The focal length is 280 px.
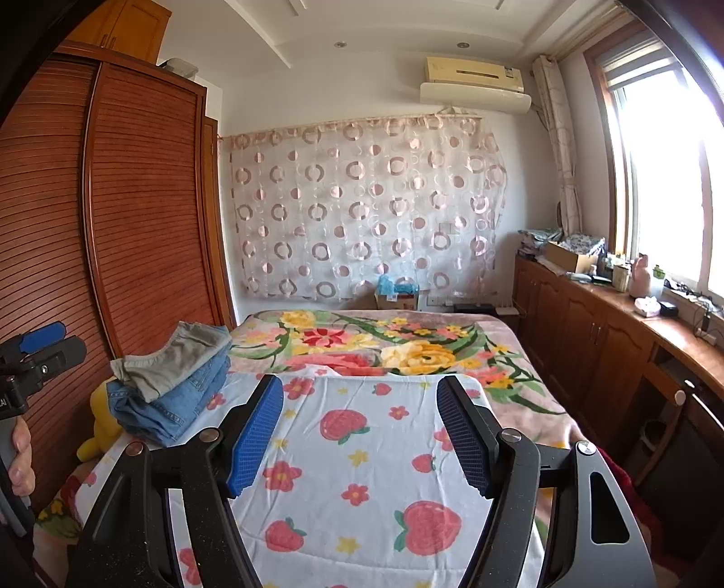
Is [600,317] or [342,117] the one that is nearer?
[600,317]

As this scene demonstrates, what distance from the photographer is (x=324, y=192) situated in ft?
6.592

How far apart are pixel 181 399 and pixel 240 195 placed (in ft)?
6.954

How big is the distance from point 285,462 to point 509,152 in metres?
2.346

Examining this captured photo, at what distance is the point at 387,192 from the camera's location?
1961 millimetres

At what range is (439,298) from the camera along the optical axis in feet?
6.968

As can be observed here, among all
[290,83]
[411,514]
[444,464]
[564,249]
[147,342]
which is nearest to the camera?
[411,514]

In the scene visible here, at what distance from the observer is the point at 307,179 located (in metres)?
1.987

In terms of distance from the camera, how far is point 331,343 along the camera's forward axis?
113.5 centimetres

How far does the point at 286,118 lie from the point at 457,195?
57.61 inches

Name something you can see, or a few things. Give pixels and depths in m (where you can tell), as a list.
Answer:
- strawberry-print sheet [362, 452]: 0.325 m
- yellow plush toy [102, 420]

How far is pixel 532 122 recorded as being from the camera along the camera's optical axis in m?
1.563

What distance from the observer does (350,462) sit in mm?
308

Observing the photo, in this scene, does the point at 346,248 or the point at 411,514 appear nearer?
the point at 411,514

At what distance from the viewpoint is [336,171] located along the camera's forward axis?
6.397 feet

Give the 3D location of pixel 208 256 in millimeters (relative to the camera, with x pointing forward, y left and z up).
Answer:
(1294, 743, 287)

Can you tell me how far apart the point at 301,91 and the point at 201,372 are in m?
2.313

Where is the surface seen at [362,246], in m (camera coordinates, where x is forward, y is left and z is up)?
(2.112, -0.045, 0.504)
